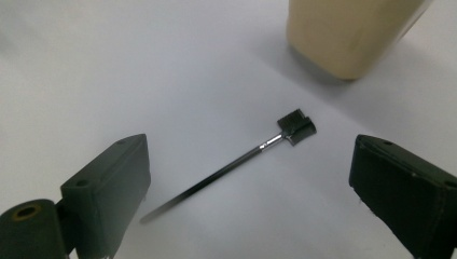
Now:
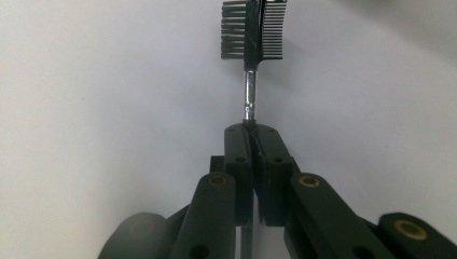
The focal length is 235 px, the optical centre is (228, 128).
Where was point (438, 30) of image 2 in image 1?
[363, 113]
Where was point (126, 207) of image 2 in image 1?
[164, 195]
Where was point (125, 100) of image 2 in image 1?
[182, 126]
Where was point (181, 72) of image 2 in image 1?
[220, 115]
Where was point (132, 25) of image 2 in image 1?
[197, 87]
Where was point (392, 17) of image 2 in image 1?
[339, 103]
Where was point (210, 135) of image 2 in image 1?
[231, 153]
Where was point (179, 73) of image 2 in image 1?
[219, 116]
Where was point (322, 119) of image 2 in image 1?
[300, 152]
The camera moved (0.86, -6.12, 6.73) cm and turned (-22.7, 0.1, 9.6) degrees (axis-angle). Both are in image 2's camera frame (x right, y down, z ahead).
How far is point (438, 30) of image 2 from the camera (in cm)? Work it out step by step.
In image 1: (363, 113)
Lens distortion: small
Corrected for the turn = (363, 113) rotated by (22.7, -0.1, -9.6) degrees = (367, -15)
Parallax in x = 367 - 438 = -71 px
Pixels from centre = 367 - 228 = 139 px
Depth = (focal length · move right - pixels from centre · move ahead) / parallax = (235 · 0.86 - 139 · 6.73) / (-71) = (202.1 - 935.47) / (-71) = -733.37 / (-71) = 10.3 cm
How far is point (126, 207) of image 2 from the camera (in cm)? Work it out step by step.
In image 1: (164, 195)
Lens distortion: small
Corrected for the turn = (164, 195) rotated by (22.7, -0.1, -9.6) degrees = (170, 110)
Parallax in y = 110 - 207 = -97 px
Pixels from centre = 110 - 128 = -18 px
Depth = (focal length · move down - pixels from centre · move ahead) / parallax = (235 · (-6.12) - (-18) · 6.73) / (-97) = (-1438.2 - (-121.14)) / (-97) = -1317.06 / (-97) = 13.6 cm
